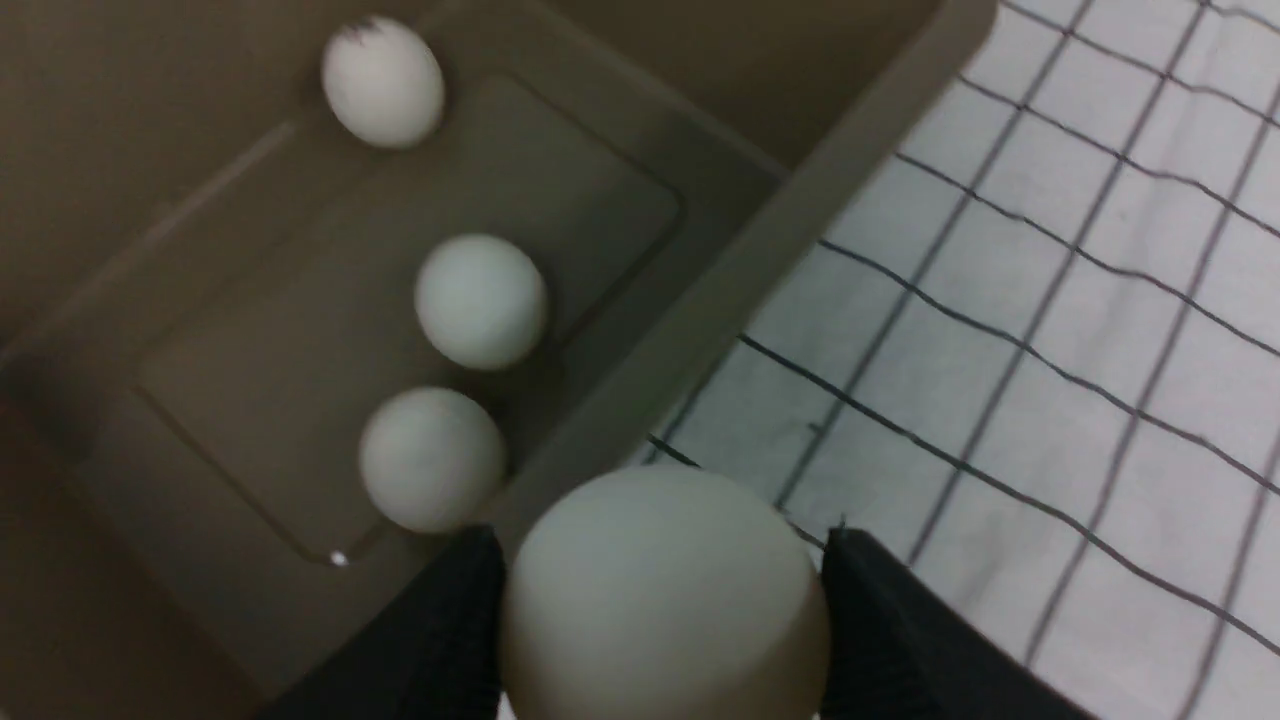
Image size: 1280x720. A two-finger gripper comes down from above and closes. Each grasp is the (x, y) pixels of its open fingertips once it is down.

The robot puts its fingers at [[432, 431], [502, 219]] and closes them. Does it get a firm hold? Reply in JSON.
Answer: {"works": false, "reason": "blocked"}

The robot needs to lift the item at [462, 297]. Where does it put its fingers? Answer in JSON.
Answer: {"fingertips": [[391, 342], [583, 302]]}

